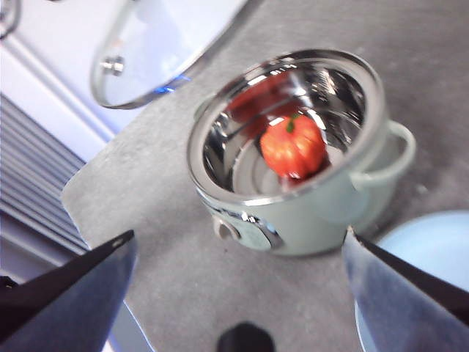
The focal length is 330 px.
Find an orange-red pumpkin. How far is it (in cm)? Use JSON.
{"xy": [292, 147], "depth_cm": 38.5}
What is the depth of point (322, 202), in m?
0.314
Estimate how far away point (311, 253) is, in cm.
37.2
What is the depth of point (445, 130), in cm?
42.7
